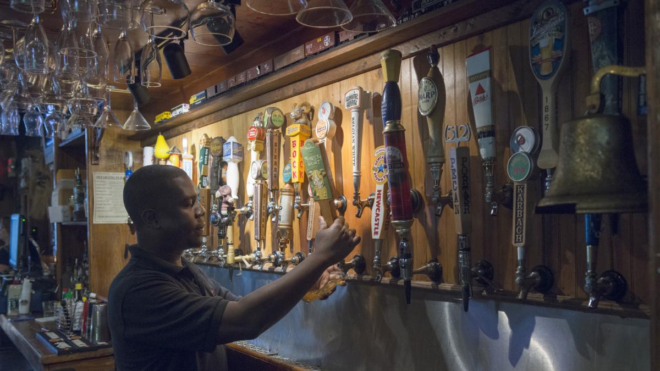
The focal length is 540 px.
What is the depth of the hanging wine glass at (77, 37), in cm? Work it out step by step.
Endpoints: (76, 21), (76, 57)
Actual span ≈ 12.2 cm
Apparent span = 57 - 21 = 36 px
Depth = focal length · actual span / apparent span = 540 · 12.2 / 36 = 183.0 cm
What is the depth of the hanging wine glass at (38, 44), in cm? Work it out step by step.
Endpoints: (38, 14), (38, 75)
Actual span ≈ 20.8 cm
Apparent span = 75 - 14 = 61 px
Depth = focal length · actual span / apparent span = 540 · 20.8 / 61 = 184.1 cm
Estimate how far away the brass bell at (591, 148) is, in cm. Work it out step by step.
Endpoints: (604, 66), (604, 213)
Actual span ≈ 27.8 cm
Apparent span = 213 - 66 = 147 px
Depth = focal length · actual span / apparent span = 540 · 27.8 / 147 = 102.1 cm
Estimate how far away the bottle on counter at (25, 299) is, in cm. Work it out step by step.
Endpoints: (27, 278), (23, 315)
Actual span ≈ 31.3 cm
Apparent span = √((27 - 23)² + (315 - 278)²) = 37 px
Depth = focal length · actual span / apparent span = 540 · 31.3 / 37 = 456.8 cm
